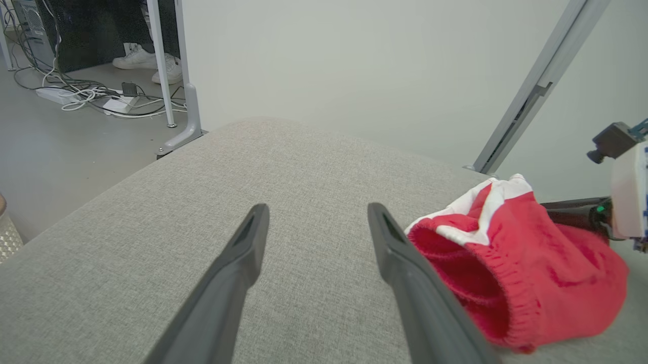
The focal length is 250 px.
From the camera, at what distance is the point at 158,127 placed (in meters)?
1.21

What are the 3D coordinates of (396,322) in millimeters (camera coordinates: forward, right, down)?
(178, 53, 94)

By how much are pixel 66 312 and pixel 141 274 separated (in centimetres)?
4.9

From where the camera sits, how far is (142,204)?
0.24 m

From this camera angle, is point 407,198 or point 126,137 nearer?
point 407,198

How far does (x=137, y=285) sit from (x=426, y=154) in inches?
31.78

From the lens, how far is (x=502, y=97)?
25.97 inches

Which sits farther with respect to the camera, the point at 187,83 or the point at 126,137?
the point at 126,137

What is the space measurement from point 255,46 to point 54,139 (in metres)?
0.98

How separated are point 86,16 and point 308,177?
6.834 feet

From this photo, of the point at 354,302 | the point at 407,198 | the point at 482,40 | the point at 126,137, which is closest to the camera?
the point at 354,302

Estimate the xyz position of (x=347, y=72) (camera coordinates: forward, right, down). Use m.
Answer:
(0.751, 0.070, -0.367)

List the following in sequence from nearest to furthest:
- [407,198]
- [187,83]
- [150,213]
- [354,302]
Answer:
[354,302], [150,213], [407,198], [187,83]

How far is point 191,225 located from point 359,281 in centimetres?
15.8

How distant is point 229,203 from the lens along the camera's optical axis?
0.830 feet

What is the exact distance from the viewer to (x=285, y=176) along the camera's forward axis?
0.997 feet

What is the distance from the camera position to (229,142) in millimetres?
372

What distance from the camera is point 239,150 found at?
1.136ft

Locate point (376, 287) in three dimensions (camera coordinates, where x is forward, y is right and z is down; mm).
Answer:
(198, 42, 76)

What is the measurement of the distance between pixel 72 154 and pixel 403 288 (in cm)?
135.0

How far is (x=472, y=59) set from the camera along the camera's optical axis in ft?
2.10

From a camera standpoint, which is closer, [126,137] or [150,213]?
[150,213]

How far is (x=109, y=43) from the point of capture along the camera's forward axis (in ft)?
5.50
